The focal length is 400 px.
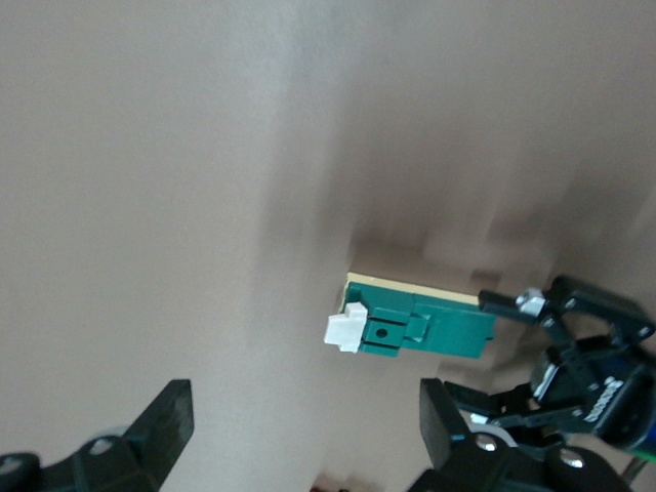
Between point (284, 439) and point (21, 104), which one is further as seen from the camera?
point (284, 439)

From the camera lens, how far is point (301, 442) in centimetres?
39.9

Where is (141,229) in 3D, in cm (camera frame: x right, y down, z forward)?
(-15.0, -1.5, 31.5)

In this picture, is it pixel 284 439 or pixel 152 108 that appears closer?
pixel 152 108

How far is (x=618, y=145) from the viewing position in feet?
0.933

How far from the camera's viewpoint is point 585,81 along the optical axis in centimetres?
26.9

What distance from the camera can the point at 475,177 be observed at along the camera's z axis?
0.970 ft

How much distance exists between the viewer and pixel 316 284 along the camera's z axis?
33.1cm

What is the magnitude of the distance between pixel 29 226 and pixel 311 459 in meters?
0.338

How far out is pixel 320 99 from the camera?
0.907ft

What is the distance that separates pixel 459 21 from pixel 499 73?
0.044 m

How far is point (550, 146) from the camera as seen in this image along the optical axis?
0.937ft

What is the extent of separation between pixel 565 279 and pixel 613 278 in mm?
105

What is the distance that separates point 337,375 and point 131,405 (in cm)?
20.4

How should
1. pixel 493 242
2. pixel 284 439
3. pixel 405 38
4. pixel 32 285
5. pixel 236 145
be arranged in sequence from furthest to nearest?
pixel 284 439 → pixel 32 285 → pixel 493 242 → pixel 236 145 → pixel 405 38

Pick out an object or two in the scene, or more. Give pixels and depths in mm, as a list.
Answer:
- switch (411, 324): 305 mm

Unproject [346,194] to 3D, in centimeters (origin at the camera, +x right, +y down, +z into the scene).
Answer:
(1.2, -4.0, 30.2)

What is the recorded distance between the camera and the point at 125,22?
26.0cm
